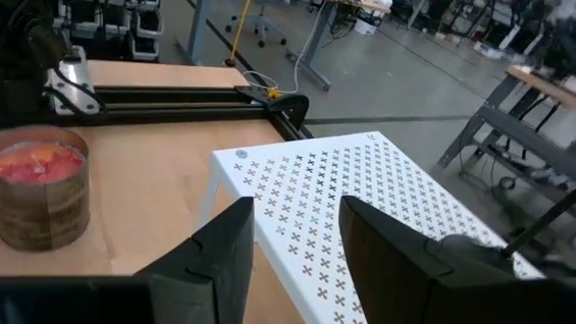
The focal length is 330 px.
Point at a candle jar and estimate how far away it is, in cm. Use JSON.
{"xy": [36, 187], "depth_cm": 24.8}
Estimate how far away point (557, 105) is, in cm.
247.2
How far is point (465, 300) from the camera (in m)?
0.049
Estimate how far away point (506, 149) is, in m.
2.402
